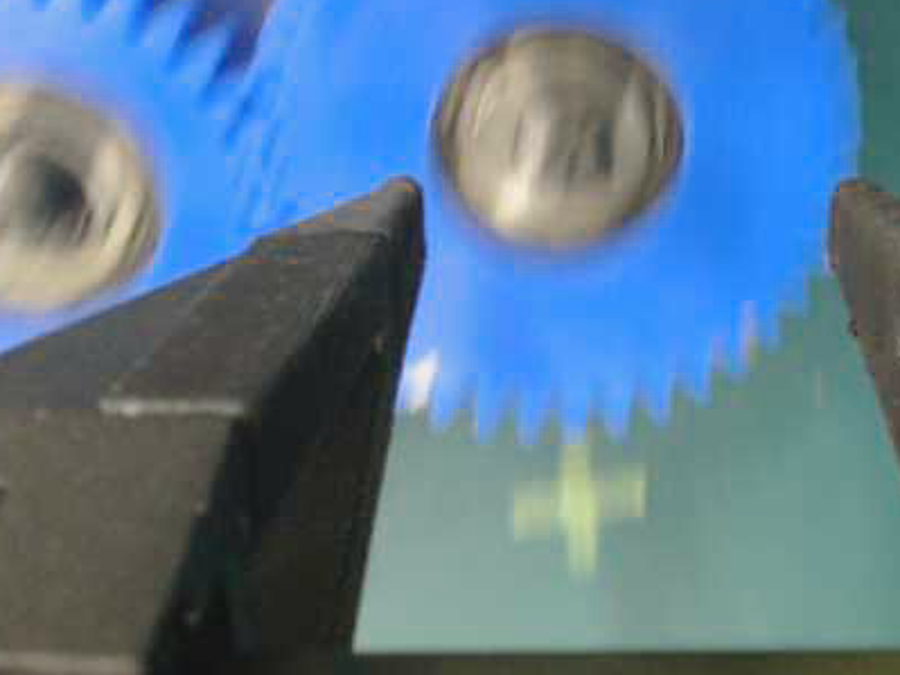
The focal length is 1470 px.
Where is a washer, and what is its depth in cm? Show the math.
Location: (556, 134)
Opposite edges: (434, 138), (682, 138)
Size in the image = 682 - 434 = 248 px
True size ≈ 3.2 cm
Distance from the camera = focal length · true size / size in the image = 1470 · 3.2 / 248 = 19.0 cm
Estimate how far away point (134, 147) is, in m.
0.186
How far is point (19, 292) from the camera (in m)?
0.190
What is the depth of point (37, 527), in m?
0.076
